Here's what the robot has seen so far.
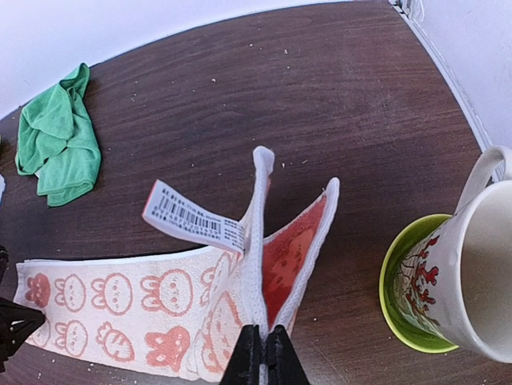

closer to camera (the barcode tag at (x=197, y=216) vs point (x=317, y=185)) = The barcode tag at (x=197, y=216).
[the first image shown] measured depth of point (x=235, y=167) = 30 centimetres.
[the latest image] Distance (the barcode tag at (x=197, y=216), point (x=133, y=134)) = 30 centimetres.
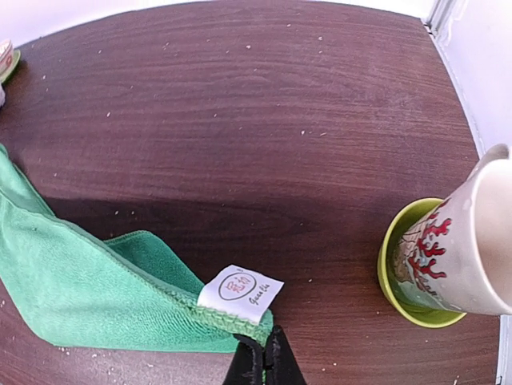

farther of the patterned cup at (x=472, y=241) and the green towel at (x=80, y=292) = The green towel.
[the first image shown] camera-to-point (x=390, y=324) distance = 17 centimetres.
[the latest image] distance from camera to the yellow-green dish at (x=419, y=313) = 19 centimetres.
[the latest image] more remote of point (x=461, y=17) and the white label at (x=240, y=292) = Point (x=461, y=17).
